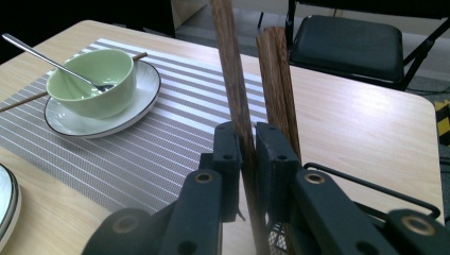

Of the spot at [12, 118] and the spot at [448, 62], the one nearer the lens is the spot at [12, 118].
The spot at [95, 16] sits 146 centimetres from the camera.
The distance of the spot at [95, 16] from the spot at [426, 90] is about 202 centimetres.
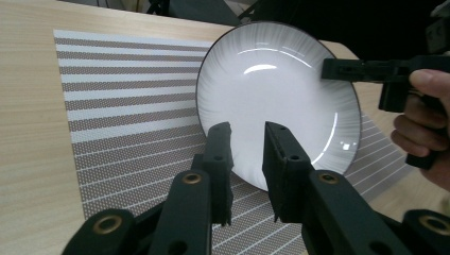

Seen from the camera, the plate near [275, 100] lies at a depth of 25 centimetres.
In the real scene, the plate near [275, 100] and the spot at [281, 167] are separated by 19 centimetres, point to point.
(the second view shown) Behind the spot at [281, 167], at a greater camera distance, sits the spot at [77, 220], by 7 centimetres.
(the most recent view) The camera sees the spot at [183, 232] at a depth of 5 centimetres.
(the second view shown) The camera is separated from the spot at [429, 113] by 22 centimetres.
